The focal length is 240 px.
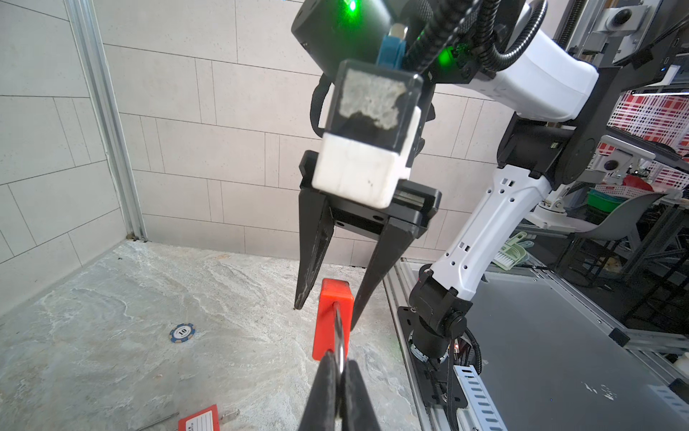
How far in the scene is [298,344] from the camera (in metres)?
0.453

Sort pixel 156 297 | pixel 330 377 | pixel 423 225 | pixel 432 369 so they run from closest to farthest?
pixel 330 377 < pixel 423 225 < pixel 432 369 < pixel 156 297

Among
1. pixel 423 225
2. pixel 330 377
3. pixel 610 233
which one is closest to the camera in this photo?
pixel 330 377

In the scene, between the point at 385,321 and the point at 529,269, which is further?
the point at 529,269

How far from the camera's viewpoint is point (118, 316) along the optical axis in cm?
45.9

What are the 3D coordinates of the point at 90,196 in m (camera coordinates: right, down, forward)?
(-0.587, -0.075, 0.585)

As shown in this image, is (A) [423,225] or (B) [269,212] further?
(B) [269,212]

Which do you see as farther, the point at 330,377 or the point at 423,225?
the point at 423,225

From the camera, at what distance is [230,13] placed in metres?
0.519

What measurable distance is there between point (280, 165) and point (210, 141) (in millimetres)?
185

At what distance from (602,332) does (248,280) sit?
857mm

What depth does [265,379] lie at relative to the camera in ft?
1.284

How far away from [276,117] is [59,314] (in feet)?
1.873

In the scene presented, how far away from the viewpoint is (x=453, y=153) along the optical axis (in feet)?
2.080

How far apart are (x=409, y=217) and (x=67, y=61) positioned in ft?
2.512

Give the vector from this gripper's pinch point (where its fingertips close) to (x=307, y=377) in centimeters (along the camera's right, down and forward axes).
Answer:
(-4.0, 18.0, 30.9)

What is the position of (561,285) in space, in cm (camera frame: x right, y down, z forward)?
(69.5, 15.9, 72.7)

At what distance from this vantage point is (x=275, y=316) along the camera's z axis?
505 millimetres

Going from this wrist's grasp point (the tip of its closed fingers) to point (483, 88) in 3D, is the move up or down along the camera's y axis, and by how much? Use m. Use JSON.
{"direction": "up", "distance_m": 0.175}

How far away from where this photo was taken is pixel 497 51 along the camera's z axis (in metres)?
0.172

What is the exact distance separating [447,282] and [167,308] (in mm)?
531

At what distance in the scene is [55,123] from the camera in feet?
1.617

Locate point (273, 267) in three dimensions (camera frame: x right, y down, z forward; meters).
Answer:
(-0.157, 0.097, 0.642)

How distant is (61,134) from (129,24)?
10.43 inches

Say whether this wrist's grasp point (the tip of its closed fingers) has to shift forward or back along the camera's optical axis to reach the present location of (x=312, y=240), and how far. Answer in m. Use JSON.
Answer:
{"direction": "forward", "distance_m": 0.071}

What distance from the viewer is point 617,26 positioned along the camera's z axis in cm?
48.5

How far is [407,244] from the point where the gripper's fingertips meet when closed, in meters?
0.087
